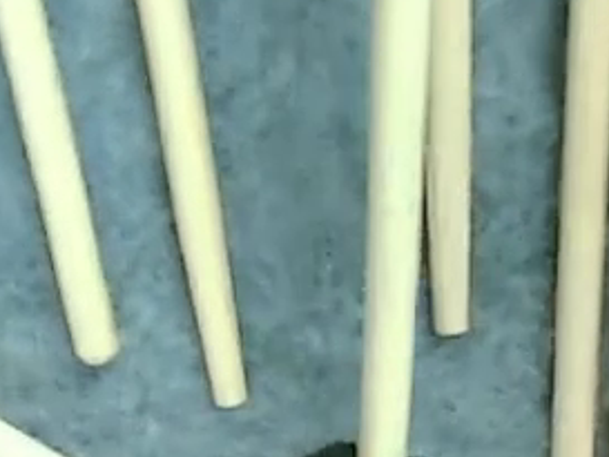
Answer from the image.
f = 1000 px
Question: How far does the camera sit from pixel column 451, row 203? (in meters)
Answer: The camera is 0.126 m from pixel column 451, row 203.

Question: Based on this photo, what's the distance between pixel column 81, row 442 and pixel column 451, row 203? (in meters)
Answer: approx 0.063 m

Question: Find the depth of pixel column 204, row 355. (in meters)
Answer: That's 0.139 m.

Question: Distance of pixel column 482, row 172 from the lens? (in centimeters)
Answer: Estimated at 12.8 cm.

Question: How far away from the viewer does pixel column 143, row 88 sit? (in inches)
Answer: 5.1 in from the camera.

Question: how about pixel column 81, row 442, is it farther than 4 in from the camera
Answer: Yep.

